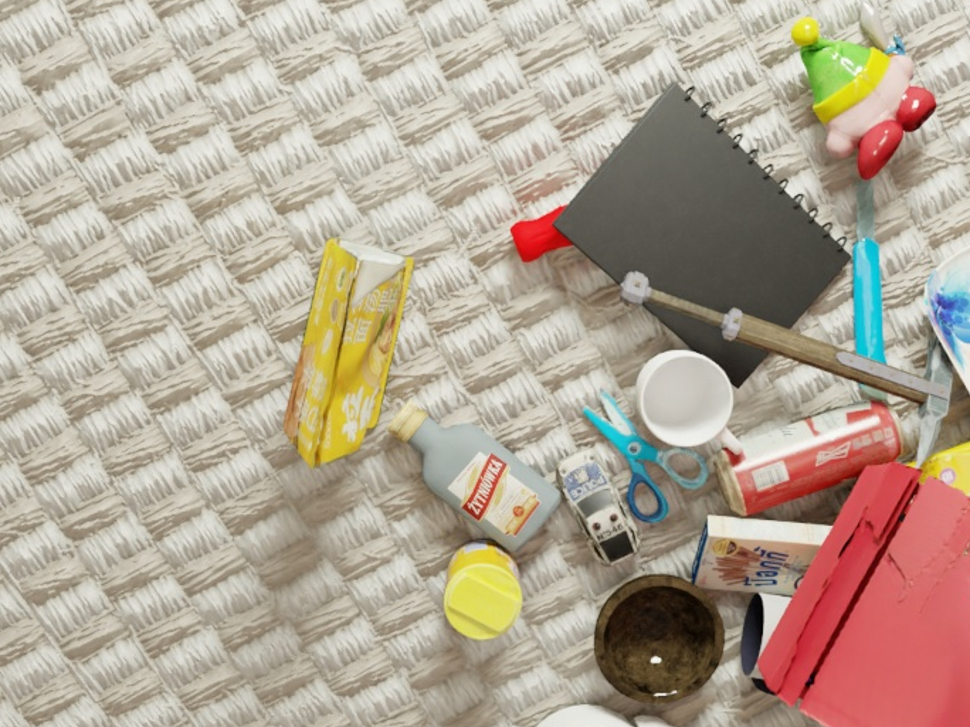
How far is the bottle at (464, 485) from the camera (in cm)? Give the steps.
Edges: (397, 412), (541, 528)
Real size: about 16.6 cm
Size in pixels = sqrt((541 - 397)^2 + (528 - 412)^2) = 185 px
Focal length: about 1300 px
Distance = focal length * real size / size in pixels = 1300 * 16.6 / 185 = 116.6 cm
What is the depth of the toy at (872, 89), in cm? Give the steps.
Edges: (795, 22), (914, 131)
Real size: about 14.1 cm
Size in pixels = sqrt((914 - 795)^2 + (131 - 22)^2) = 161 px
Distance = focal length * real size / size in pixels = 1300 * 14.1 / 161 = 113.9 cm
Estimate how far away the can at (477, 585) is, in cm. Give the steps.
Edges: (483, 542), (483, 640)
Real size: about 8.9 cm
Size in pixels = 640 - 542 = 98 px
Distance = focal length * real size / size in pixels = 1300 * 8.9 / 98 = 118.1 cm
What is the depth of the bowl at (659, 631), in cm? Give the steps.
Edges: (594, 638), (724, 638)
Real size: about 12.2 cm
Size in pixels = 724 - 594 = 130 px
Distance = focal length * real size / size in pixels = 1300 * 12.2 / 130 = 122.0 cm
